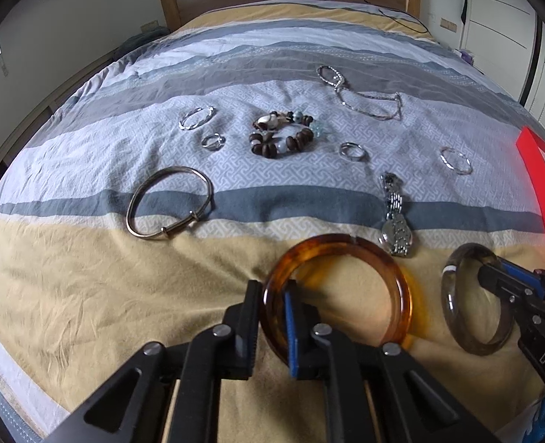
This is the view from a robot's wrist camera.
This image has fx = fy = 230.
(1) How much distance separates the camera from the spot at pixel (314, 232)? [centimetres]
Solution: 12.5 cm.
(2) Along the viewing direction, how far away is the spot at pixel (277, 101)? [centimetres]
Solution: 21.6 cm.
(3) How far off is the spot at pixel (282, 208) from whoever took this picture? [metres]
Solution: 0.137 m.
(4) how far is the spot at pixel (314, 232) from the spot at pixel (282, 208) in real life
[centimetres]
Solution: 2.5 cm.
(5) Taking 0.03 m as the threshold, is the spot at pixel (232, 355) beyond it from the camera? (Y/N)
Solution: Y.
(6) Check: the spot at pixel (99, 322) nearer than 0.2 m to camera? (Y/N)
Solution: Y.
